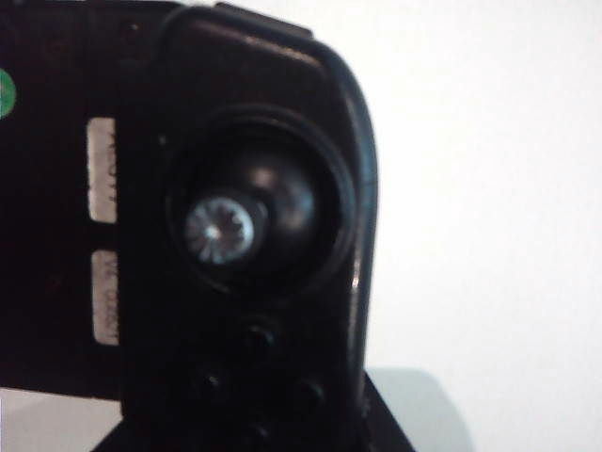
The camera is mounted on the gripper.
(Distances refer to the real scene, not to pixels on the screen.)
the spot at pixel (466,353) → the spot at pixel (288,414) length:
6 centimetres.
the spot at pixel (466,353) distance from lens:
12 centimetres.
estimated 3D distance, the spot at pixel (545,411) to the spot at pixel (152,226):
11 centimetres.
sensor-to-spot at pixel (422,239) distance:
11 centimetres.
